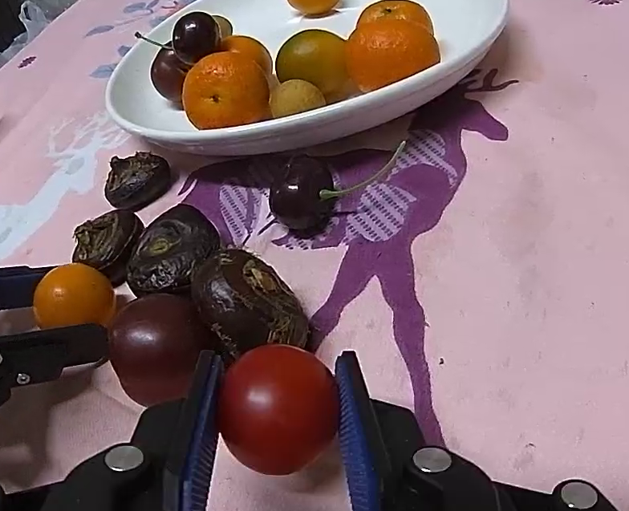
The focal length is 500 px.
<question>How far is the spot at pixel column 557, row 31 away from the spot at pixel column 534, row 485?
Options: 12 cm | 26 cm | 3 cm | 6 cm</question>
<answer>26 cm</answer>
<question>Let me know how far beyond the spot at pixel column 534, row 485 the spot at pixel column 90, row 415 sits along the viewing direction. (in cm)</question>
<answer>5 cm</answer>
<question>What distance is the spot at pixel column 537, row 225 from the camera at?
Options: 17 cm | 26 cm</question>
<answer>17 cm</answer>
